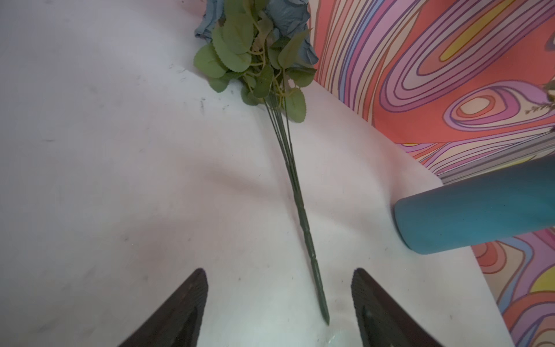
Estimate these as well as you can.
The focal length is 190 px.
Operator: Which way to the green leaf located at (207, 62) from the tool tip, left or right? Tell me briefly.
Robot: Confirmed: left.
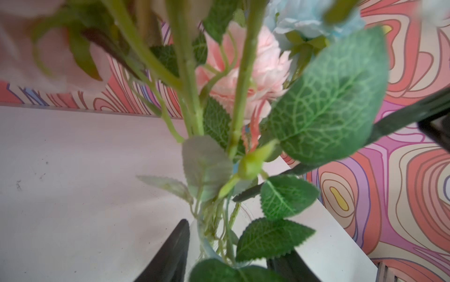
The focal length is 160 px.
Operator: Which way to the green leaf located at (269, 238) from the tool tip, left or right? Tell me briefly.
Robot: Confirmed: right.
